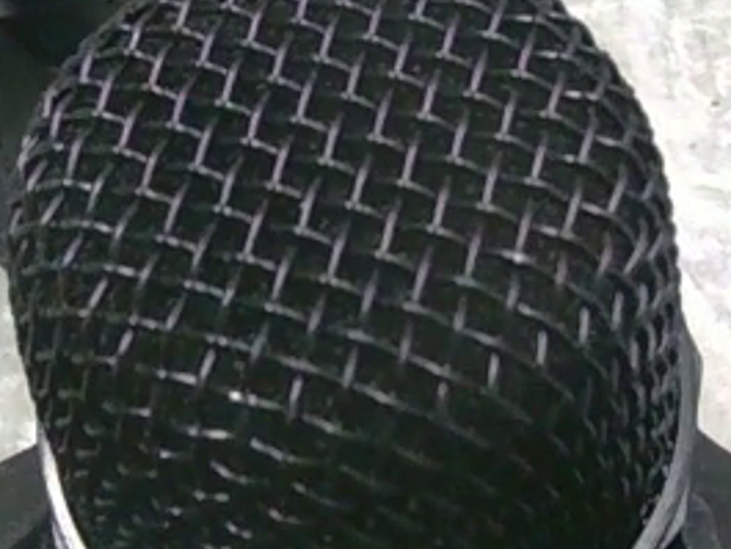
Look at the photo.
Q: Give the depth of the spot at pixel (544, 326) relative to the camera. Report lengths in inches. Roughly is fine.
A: 3 inches.
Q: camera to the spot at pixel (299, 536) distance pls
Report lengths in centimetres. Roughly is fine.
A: 8 centimetres.
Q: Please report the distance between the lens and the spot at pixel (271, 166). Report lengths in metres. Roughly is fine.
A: 0.08 metres.
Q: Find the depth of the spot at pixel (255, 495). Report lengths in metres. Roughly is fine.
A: 0.08 metres.
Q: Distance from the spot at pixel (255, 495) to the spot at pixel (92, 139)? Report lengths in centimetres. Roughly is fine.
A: 3 centimetres.
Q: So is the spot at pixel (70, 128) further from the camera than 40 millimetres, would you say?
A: Yes.
